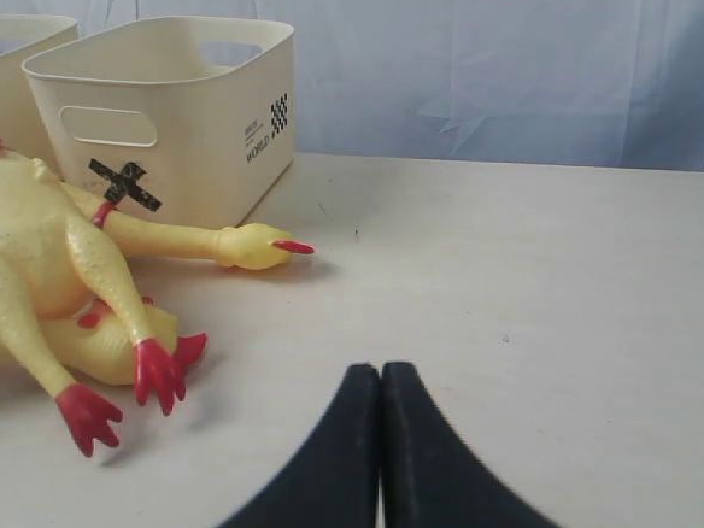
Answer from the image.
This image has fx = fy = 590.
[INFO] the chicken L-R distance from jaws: 0.19 metres to the left
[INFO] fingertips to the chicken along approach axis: 0.24 metres
